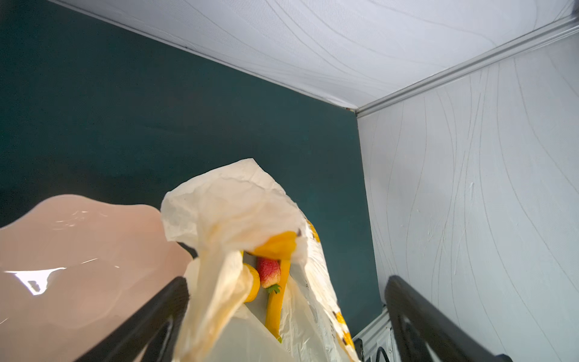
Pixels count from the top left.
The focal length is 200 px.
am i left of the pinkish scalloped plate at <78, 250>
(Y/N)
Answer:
N
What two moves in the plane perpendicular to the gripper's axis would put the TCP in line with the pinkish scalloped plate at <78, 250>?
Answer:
left 28.6 cm, down 12.0 cm
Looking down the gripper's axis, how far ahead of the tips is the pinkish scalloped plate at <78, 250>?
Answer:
approx. 14.3 cm
